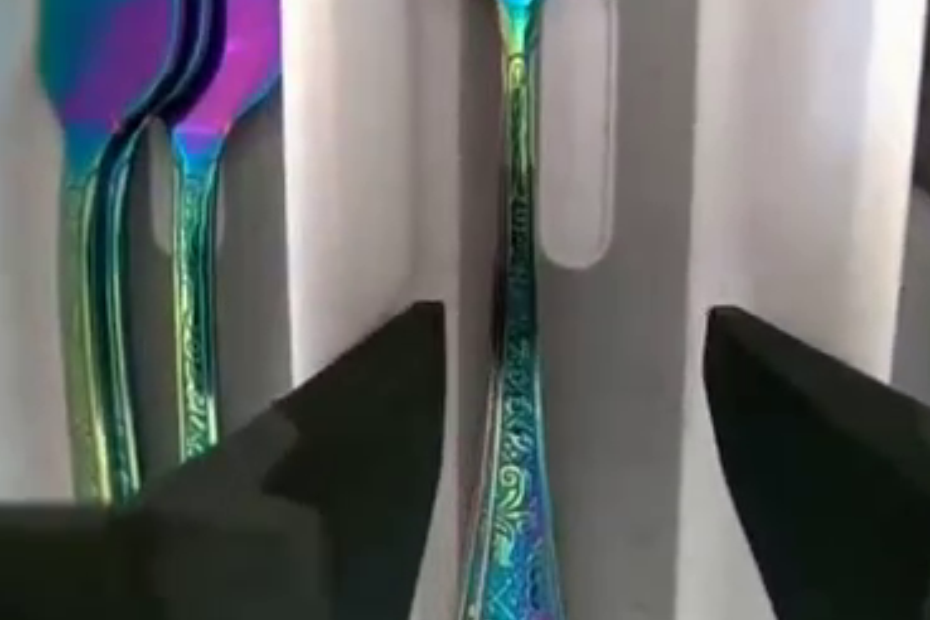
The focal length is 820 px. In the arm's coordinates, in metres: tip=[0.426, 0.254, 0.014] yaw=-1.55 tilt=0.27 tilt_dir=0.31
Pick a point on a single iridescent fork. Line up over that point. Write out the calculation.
Single iridescent fork: at (515, 129)
Where the gripper would land: (585, 322)
Offset right in the picture: about -0.010 m
Offset up in the picture: about 0.028 m
Picture right, in the arm's axes = (cos(yaw), sin(yaw)) = (cos(-1.55), sin(-1.55)) = (0.021, -1.000)
Picture up, in the arm's axes = (-sin(yaw), cos(yaw)) = (1.000, 0.021)
Move = offset right * picture right + offset up * picture up = -0.010 * (0.021, -1.000) + 0.028 * (1.000, 0.021) = (0.028, 0.011) m
Goal = tip + move = (0.426, 0.254) + (0.028, 0.011) = (0.454, 0.265) m
Length of the move = sqrt(0.028^2 + 0.011^2) = 0.030 m
Lined up before the move (within 0.02 m)? 0.030 >= 0.02, so no
